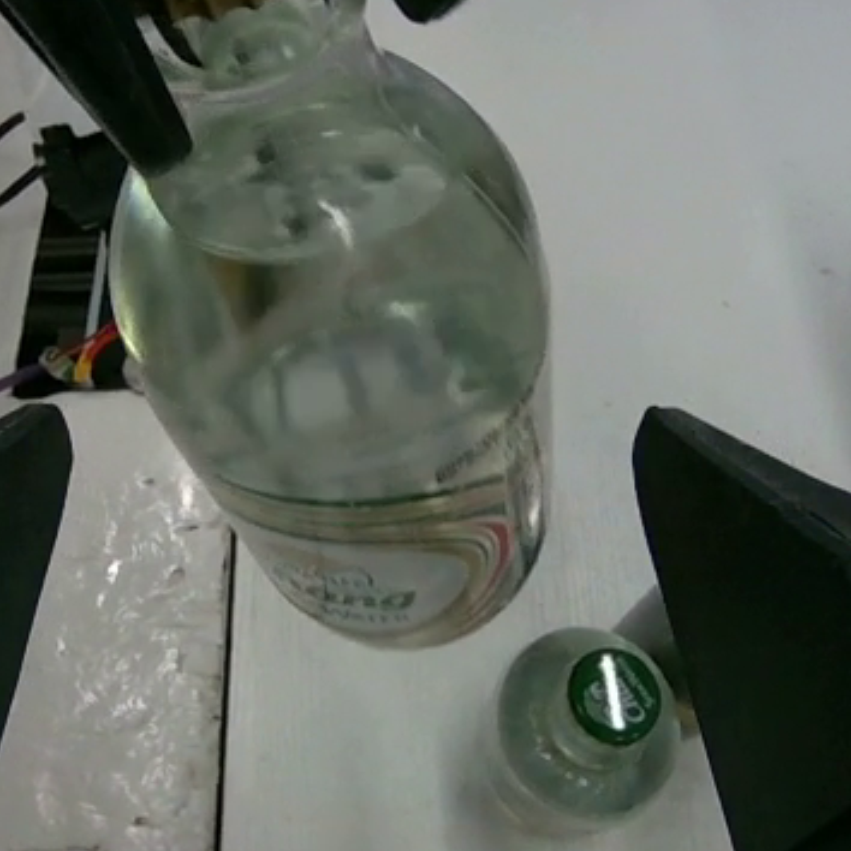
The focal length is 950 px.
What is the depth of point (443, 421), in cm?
11.6
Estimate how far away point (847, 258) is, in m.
0.534
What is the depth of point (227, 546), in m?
0.475
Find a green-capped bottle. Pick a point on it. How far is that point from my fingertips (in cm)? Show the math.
Where the fingertips would meet: pixel (347, 425), depth ≈ 14.9 cm
Green-capped bottle: pixel (332, 289), depth ≈ 10.6 cm
Forward = object depth - fingertip depth = 10.6 - 14.9 = -4.3 cm
Right of the fingertips ≈ -0.2 cm
Down from the fingertips ≈ -2.1 cm
Straight-line distance = √(forward² + right² + down²) = √((-4.3)² + (-0.2)² + (-2.1)²) = 4.8 cm
